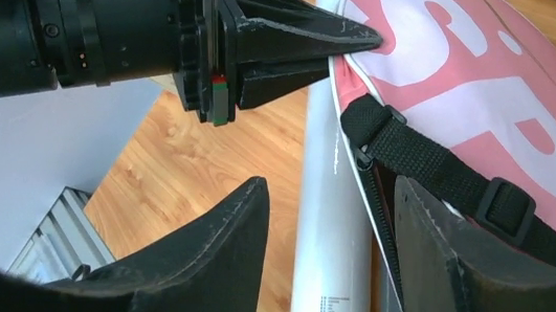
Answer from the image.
the pink cover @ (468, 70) lateral displacement from the fingertips (cm; count right as positive) = 7.4
side shift to align with the black strap @ (492, 201) (cm; positive means right) = 6.9
L/R offset from the jaws to the zipper teeth (cm; count right as positive) = 2.8
the pink cover distance from lens (cm) = 22.7
